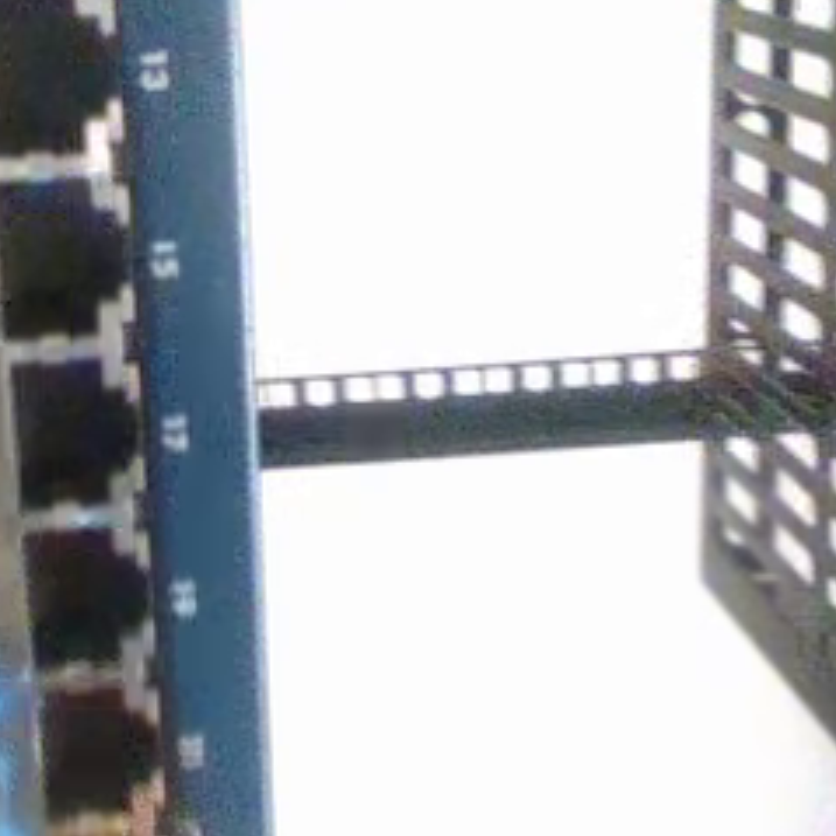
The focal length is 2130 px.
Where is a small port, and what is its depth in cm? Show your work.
Position in the image: (61, 239)
Edge pixels: (56, 184), (67, 334)
Size in the image = √((67 - 56)² + (334 - 184)²) = 150 px
True size ≈ 1.2 cm
Depth = focal length × true size / size in the image = 2130 × 1.2 / 150 = 17.0 cm
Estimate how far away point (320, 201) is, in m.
1.250
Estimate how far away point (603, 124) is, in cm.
124.2
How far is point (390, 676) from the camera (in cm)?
276.7
